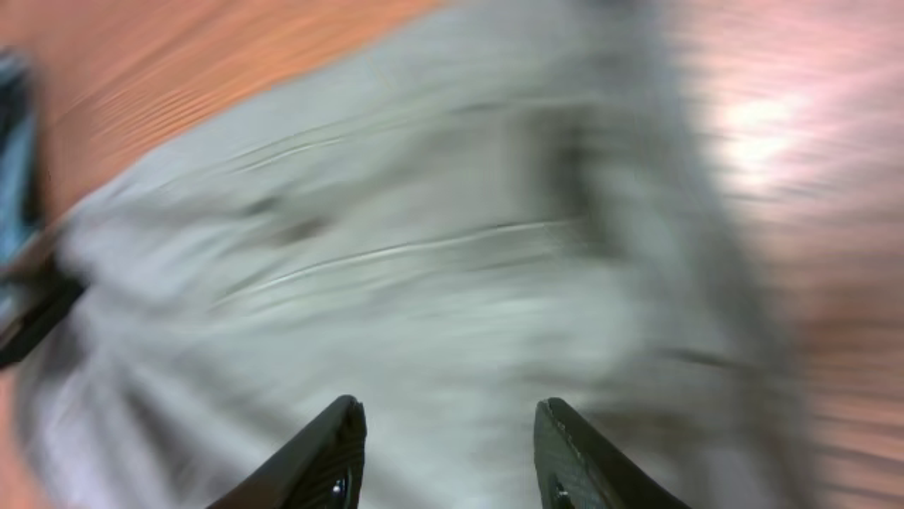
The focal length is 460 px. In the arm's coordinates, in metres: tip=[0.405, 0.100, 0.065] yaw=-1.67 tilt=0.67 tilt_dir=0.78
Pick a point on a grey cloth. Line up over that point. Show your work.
Grey cloth: pixel (425, 239)
Going straight down, the gripper lands at: (563, 347)
Error right in the picture ≈ -0.061 m
Error up in the picture ≈ 0.038 m
Picture right, in the arm's axes = (cos(yaw), sin(yaw)) = (cos(-1.67), sin(-1.67)) = (-0.099, -0.995)
Picture up, in the arm's axes = (-sin(yaw), cos(yaw)) = (0.995, -0.099)
Move = error right · picture right + error up · picture up = -0.061 · (-0.099, -0.995) + 0.038 · (0.995, -0.099) = (0.044, 0.057) m
New position = tip + move = (0.405, 0.100) + (0.044, 0.057) = (0.449, 0.157) m
Length of the move = √(0.044² + 0.057²) = 0.072 m
Lined up already (within 0.02 m)? 0.072 ≥ 0.02, so no
